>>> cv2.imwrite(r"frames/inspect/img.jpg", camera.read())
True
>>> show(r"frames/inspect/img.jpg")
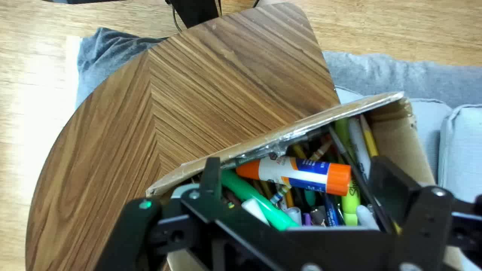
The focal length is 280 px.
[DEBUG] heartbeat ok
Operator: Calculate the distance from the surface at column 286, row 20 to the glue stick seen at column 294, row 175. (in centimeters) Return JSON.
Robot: {"result_cm": 16}
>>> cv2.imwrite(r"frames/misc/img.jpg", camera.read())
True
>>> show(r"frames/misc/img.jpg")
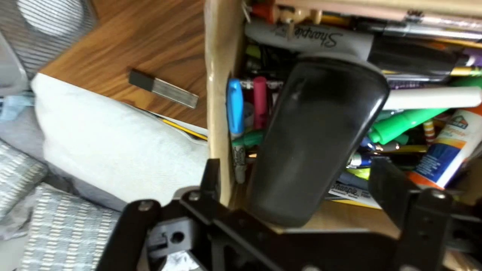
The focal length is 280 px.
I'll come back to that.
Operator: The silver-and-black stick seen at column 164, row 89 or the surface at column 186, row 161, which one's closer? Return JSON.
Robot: {"result": "silver-and-black stick seen at column 164, row 89"}
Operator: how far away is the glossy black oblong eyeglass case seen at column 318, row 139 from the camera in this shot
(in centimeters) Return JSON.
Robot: {"result_cm": 18}
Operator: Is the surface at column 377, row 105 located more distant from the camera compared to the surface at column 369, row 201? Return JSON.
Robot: {"result": false}
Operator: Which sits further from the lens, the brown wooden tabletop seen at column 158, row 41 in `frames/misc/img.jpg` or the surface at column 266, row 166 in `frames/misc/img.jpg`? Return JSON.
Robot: {"result": "brown wooden tabletop seen at column 158, row 41 in `frames/misc/img.jpg`"}
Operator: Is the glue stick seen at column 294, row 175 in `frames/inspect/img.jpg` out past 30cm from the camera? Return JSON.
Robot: {"result": false}
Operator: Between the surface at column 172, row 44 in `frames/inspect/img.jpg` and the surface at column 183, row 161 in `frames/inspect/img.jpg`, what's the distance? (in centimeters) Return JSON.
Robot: {"result_cm": 13}
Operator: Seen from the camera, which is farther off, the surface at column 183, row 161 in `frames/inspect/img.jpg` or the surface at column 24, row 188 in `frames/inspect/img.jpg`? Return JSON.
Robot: {"result": "surface at column 24, row 188 in `frames/inspect/img.jpg`"}
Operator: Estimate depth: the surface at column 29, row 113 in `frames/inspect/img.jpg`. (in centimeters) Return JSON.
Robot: {"result_cm": 110}
